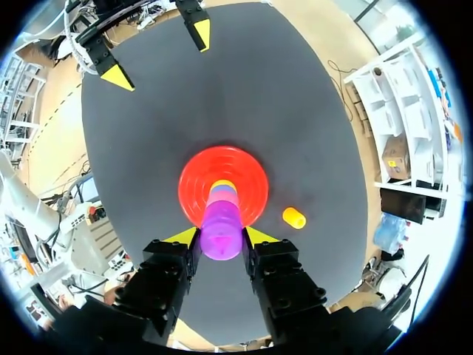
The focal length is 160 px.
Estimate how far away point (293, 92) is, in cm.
28.5
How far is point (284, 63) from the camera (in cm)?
27.8
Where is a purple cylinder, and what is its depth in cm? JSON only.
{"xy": [222, 227], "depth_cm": 10.3}
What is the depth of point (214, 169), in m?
0.271
